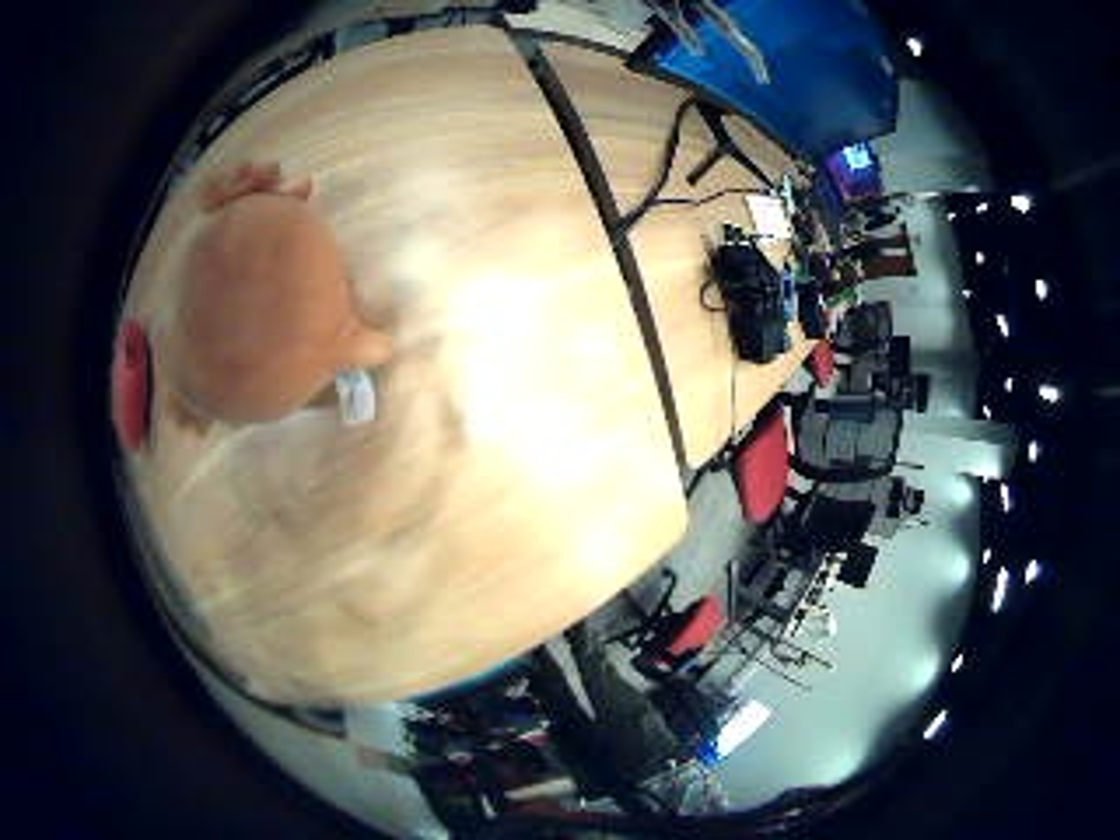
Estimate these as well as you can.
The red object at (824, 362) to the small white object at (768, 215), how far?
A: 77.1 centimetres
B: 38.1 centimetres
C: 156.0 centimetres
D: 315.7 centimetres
C
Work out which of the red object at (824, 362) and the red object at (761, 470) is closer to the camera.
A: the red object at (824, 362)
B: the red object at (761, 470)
B
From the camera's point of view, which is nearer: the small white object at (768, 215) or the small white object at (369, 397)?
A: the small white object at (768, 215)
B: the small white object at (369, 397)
B
